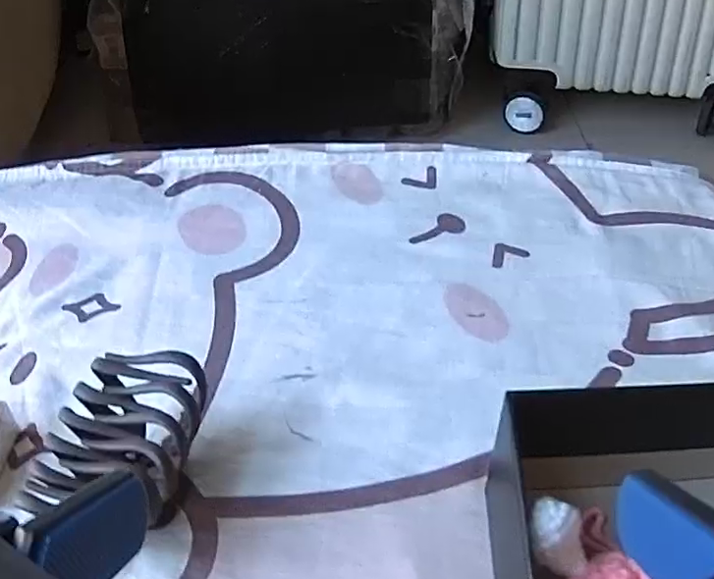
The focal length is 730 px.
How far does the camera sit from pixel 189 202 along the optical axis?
47.7 centimetres

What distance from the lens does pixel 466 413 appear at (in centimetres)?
34.8

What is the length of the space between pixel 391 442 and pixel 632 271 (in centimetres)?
19.3

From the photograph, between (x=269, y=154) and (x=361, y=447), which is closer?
(x=361, y=447)

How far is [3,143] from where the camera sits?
72.0cm

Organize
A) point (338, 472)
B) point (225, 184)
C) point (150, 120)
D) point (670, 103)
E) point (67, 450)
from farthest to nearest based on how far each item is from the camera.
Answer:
point (670, 103) > point (150, 120) > point (225, 184) > point (338, 472) > point (67, 450)

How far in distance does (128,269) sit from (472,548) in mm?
267

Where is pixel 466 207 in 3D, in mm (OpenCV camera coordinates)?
(70, -53, 468)

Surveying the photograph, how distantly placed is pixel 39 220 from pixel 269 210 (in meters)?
0.16

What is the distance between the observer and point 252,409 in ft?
1.16

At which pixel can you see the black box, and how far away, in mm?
[708, 406], 277 mm

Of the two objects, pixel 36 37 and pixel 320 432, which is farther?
pixel 36 37

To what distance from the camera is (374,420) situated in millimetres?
346

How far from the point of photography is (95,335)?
0.39 metres

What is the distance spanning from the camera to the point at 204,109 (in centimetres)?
79.8

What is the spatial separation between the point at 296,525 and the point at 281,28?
1.934ft

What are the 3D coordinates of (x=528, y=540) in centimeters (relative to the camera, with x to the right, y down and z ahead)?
(5.5, 8.1, 22.2)

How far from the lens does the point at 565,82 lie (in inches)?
33.23
